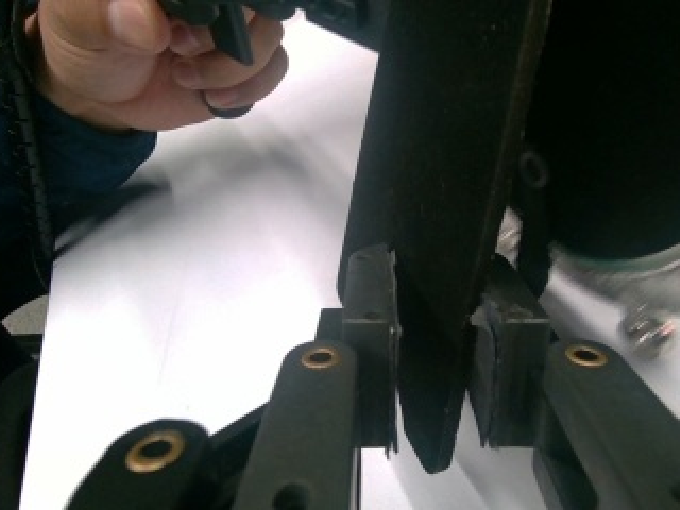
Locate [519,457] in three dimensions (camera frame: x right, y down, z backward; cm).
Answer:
(4.5, 5.1, -11.2)

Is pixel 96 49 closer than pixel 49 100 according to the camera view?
Yes

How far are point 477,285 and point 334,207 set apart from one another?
0.457 feet

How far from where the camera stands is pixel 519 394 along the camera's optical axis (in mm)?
69

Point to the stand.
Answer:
[445, 213]

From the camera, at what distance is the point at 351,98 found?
26.9cm

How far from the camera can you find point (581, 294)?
133 millimetres

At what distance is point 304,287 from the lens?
184 mm

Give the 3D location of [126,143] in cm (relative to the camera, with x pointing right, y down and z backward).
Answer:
(-11.3, -5.9, -25.6)

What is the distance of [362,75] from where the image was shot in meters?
0.282

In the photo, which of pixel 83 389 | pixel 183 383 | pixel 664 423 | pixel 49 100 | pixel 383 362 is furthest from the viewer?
pixel 49 100

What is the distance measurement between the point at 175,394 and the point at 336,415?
0.456ft

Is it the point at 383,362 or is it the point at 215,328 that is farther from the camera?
the point at 215,328

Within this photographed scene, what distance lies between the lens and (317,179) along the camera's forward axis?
23.0 centimetres

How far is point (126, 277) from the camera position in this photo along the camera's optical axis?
0.791 ft

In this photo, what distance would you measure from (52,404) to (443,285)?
189 millimetres

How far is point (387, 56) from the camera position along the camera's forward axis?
11.3 centimetres

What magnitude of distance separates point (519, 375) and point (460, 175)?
1.33 inches
